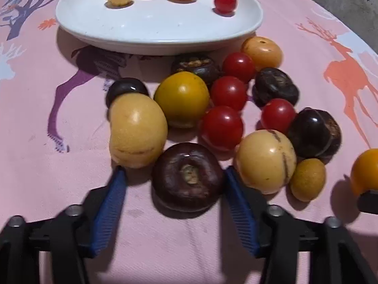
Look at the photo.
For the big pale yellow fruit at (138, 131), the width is 0.031 meters.
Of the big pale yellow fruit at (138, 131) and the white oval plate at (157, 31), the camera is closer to the big pale yellow fruit.
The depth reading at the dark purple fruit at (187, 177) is 0.107 meters.
